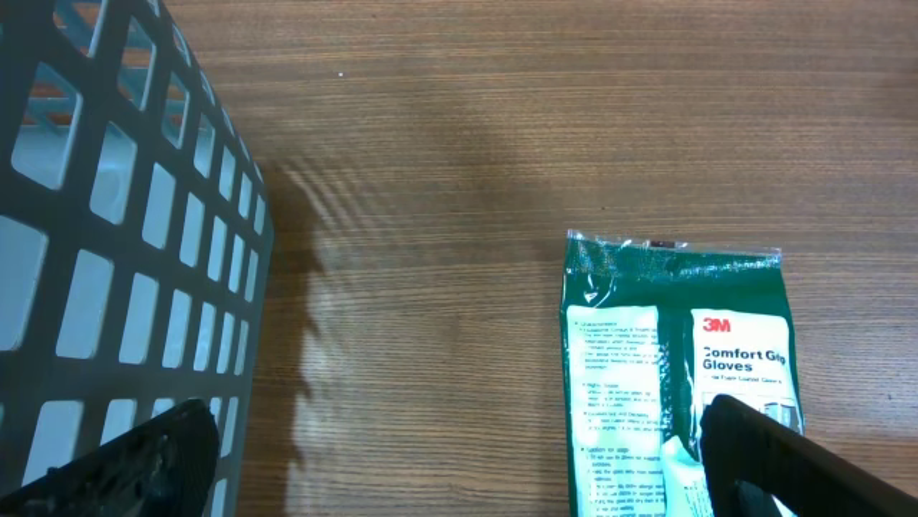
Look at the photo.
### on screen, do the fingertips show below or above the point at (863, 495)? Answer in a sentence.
The fingertips appear above the point at (863, 495) in the image.

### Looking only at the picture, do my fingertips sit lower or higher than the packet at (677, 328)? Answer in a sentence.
In the picture, the fingertips appear lower than the packet at (677, 328).

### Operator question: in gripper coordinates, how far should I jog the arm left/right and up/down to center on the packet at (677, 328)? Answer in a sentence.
Aligning the claw with the packet at (677, 328) in the gripper's frame takes 12.5 centimeters right and 8.1 centimeters down.

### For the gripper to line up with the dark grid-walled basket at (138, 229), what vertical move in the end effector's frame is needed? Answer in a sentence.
The up/down move of the end effector in its own frame that lines it up with the dark grid-walled basket is 1.8 centimeters up.

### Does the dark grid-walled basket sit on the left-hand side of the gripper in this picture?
yes

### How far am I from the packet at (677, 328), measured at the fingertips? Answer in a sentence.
The packet lies roughly 21.3 centimeters from the fingertips.

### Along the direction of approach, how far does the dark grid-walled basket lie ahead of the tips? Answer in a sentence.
The approach depth from the fingertips to the dark grid-walled basket is about 6.1 centimeters.

